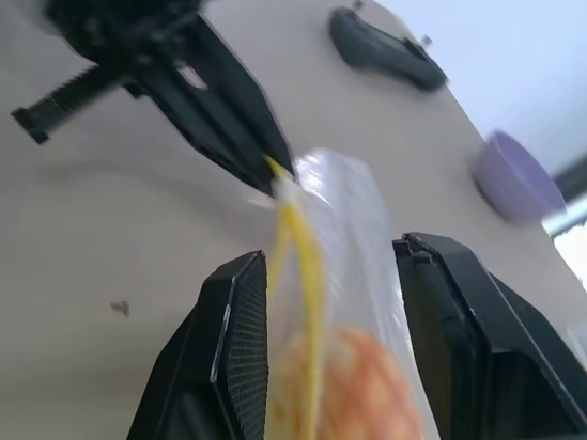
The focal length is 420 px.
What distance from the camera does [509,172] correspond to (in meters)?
0.47

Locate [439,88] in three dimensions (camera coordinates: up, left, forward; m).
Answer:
(0.208, -0.231, 0.661)

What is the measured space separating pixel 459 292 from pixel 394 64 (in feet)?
1.77

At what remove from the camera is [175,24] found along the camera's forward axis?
14.7cm

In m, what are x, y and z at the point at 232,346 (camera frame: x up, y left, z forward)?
(-0.020, 0.010, 0.068)

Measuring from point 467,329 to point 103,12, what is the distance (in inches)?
5.77

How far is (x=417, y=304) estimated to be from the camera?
0.261 feet

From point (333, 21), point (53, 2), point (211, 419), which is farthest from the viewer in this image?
point (333, 21)

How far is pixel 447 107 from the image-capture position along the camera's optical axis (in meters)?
0.66

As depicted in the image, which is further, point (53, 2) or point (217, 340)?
point (53, 2)

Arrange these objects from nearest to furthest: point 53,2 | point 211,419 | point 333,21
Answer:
point 211,419
point 53,2
point 333,21

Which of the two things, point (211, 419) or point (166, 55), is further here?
point (166, 55)

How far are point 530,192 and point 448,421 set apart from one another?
18.41 inches

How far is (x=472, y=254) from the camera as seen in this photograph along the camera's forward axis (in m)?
0.08

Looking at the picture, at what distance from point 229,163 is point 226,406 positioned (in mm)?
124

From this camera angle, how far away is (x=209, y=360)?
2.53 inches

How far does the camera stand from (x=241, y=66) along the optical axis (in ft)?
0.53

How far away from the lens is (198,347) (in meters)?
0.07

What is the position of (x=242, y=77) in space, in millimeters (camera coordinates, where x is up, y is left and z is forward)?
(55, 20, 162)

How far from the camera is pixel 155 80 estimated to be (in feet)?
0.52

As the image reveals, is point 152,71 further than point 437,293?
Yes

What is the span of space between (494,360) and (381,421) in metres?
0.12

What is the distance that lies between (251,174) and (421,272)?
10.7 cm
